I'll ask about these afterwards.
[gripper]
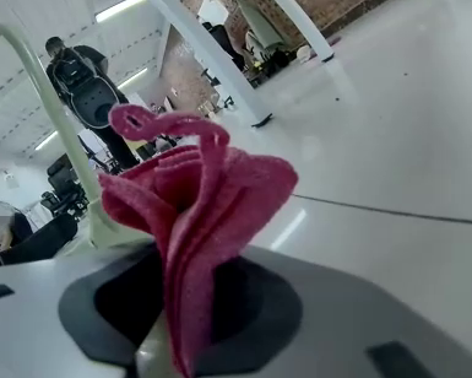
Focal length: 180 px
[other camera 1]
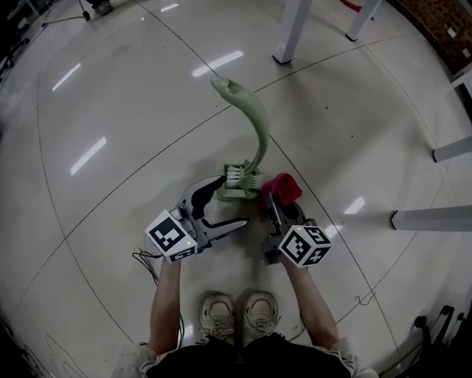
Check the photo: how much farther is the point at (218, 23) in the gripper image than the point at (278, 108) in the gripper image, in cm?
Approximately 148 centimetres.
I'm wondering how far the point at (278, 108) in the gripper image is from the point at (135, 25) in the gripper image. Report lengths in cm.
Approximately 468 centimetres.
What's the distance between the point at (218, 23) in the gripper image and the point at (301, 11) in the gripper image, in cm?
Approximately 227 centimetres.
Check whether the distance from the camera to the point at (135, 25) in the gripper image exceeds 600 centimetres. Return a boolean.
False
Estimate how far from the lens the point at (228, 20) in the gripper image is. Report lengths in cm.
Approximately 230 centimetres.
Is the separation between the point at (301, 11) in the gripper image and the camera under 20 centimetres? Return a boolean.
False
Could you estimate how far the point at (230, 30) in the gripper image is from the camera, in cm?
Approximately 245 centimetres.
